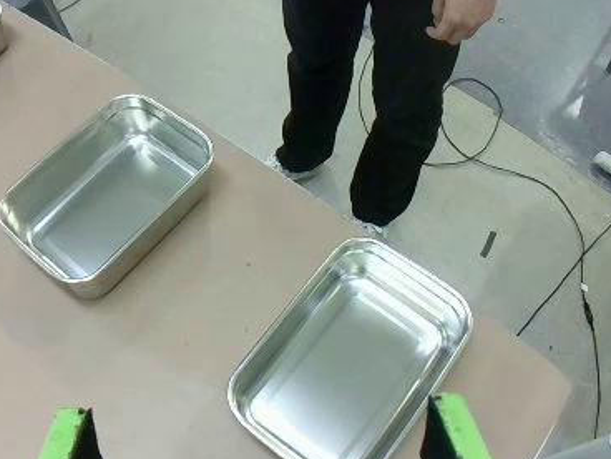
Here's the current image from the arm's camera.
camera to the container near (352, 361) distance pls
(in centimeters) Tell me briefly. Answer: The container near (352, 361) is at a depth of 49.5 centimeters.
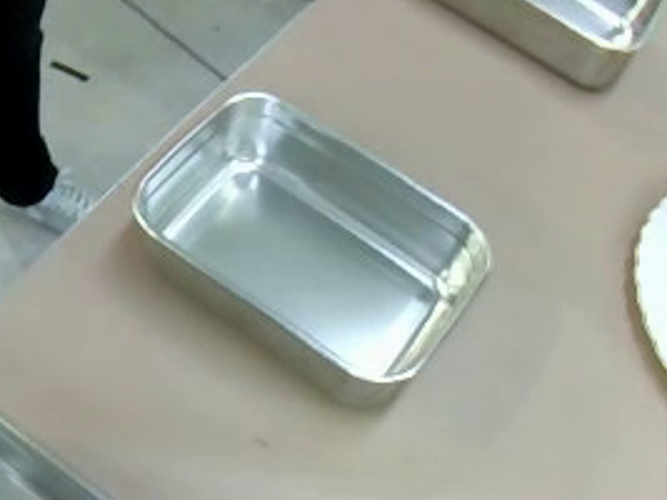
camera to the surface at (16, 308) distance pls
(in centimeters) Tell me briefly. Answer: The surface at (16, 308) is at a depth of 49.3 centimeters.
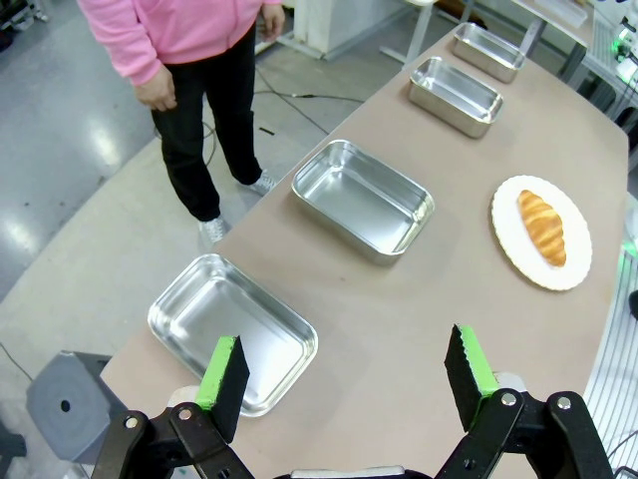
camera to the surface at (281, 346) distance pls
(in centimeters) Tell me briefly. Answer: The surface at (281, 346) is at a depth of 44.1 centimeters.
